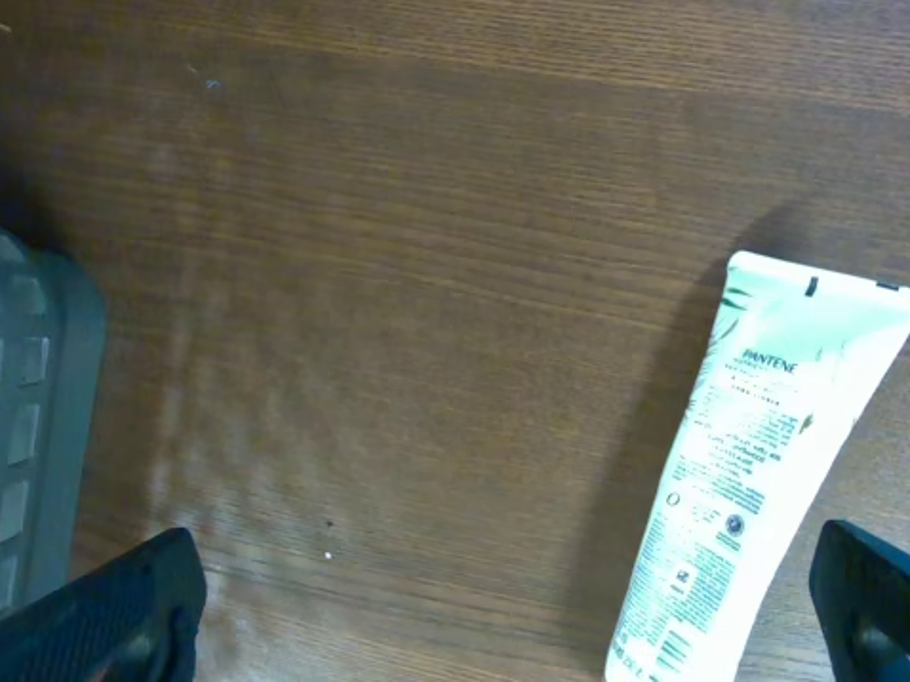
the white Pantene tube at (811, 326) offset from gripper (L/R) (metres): right: 0.11
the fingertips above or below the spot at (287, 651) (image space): above
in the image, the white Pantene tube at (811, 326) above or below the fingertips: above
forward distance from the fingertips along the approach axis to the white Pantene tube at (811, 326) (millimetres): 139
